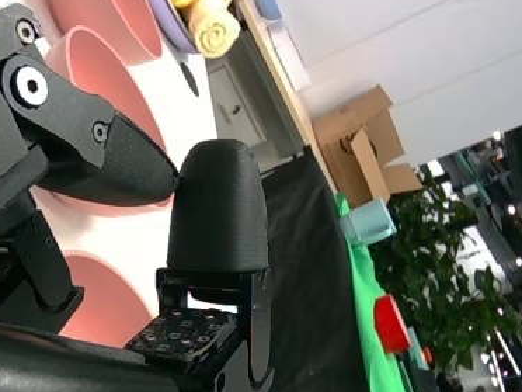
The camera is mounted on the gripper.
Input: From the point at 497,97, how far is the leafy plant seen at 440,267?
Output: 166.8 centimeters
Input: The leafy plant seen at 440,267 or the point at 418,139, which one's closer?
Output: the point at 418,139
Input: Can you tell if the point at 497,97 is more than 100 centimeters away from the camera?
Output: yes
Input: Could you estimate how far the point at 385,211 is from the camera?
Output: 109.3 centimeters
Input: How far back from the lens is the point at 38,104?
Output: 8.5 centimeters
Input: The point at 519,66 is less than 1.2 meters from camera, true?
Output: no
